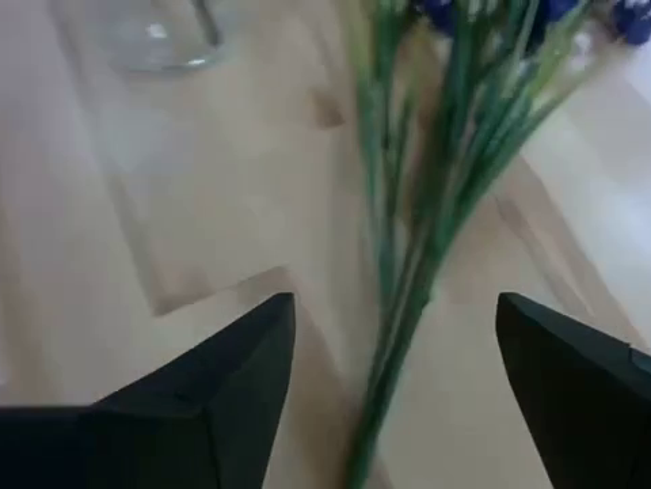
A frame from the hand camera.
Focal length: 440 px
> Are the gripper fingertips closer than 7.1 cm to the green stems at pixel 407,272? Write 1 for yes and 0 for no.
1
